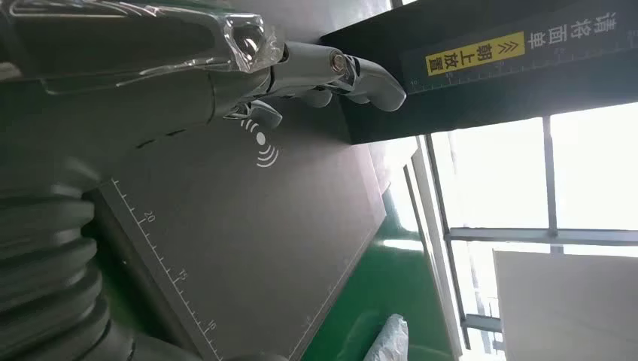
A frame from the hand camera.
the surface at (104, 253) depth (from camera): 0.223 m
